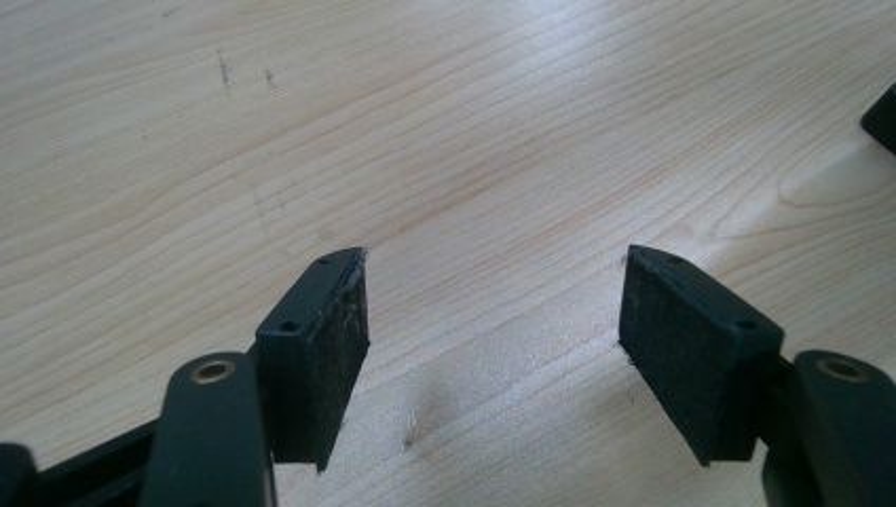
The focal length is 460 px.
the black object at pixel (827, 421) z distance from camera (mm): 67
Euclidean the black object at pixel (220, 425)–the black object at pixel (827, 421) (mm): 90
